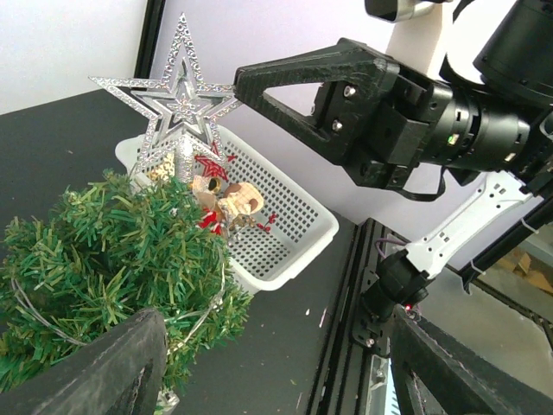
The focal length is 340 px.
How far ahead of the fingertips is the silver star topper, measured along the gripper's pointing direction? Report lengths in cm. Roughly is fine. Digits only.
13
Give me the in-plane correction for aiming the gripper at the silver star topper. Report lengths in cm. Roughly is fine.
left by 5, up by 4
